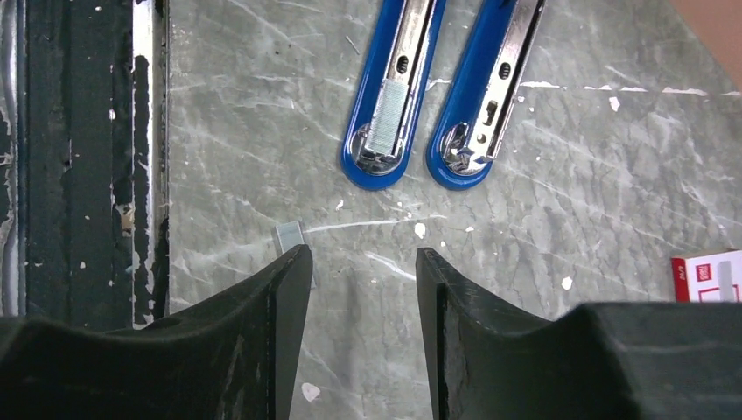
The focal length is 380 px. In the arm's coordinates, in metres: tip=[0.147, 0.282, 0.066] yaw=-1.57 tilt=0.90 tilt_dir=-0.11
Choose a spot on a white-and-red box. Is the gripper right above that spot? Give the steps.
White-and-red box: at (707, 271)
Where the gripper would land: (353, 244)
Error right in the image ≈ 0.210 m
Error up in the image ≈ -0.018 m
Image right, in the arm's axes = (cos(yaw), sin(yaw)) = (cos(-1.57), sin(-1.57)) = (0.001, -1.000)
Image up, in the arm's axes = (-sin(yaw), cos(yaw)) = (1.000, 0.001)
Move = error right × image right + error up × image up = 0.210 × (0.001, -1.000) + (-0.018) × (1.000, 0.001) = (-0.018, -0.210) m
New position = tip + move = (0.147, 0.282) + (-0.018, -0.210) = (0.129, 0.072) m
Length of the move = √((-0.018)² + (-0.210)²) = 0.211 m
Lined up (within 0.02 m)? 0.211 ≥ 0.02, so no
